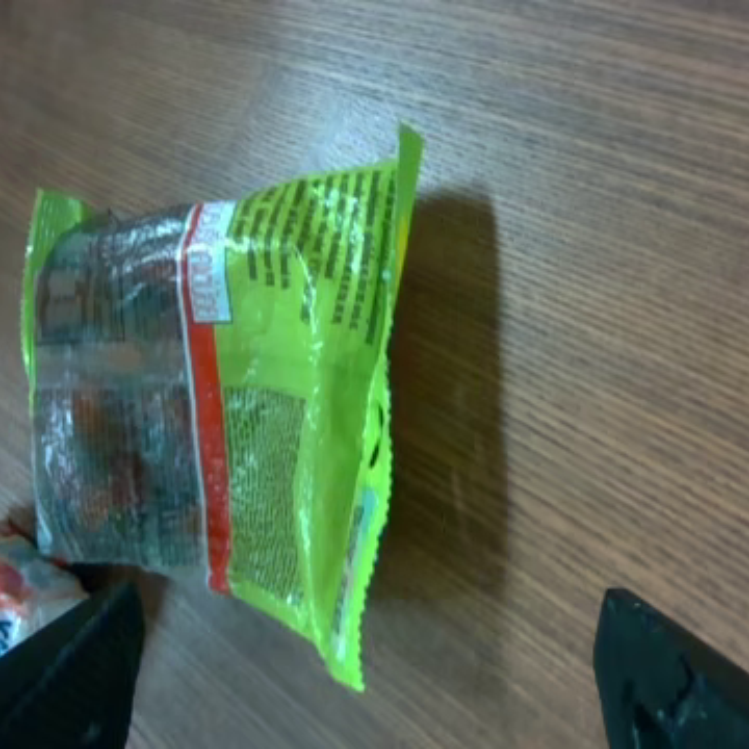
Expressed in the hand's own frame, the displacement to the pale green packet at (211, 304) is 2 in to the left, 0 in up and 5 in forward.
